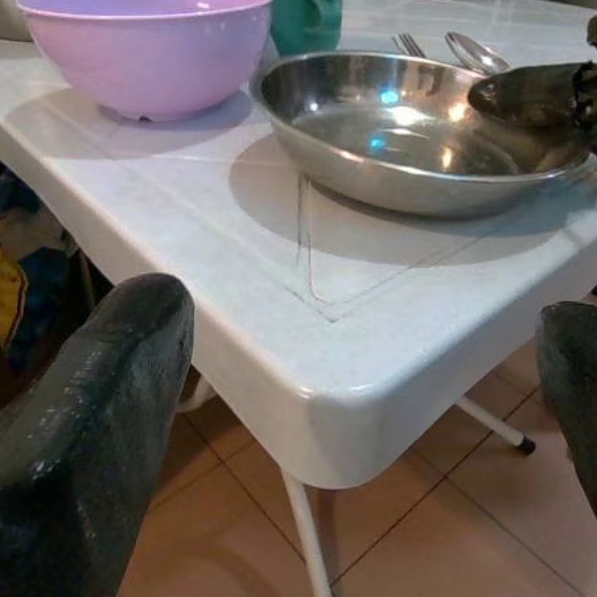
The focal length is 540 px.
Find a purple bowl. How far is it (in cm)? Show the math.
Position in the image: (157, 49)
Edge pixels: (42, 50), (262, 50)
Size in pixels = 262 − 42 = 220 px
Real size ≈ 12.0 cm
Depth = focal length × real size ÷ size in pixels = 540 × 12.0 ÷ 220 = 29.5 cm
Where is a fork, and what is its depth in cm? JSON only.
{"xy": [404, 41], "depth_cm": 41.7}
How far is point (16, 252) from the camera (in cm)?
77.5
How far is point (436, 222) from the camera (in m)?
0.240
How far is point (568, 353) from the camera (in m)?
0.089
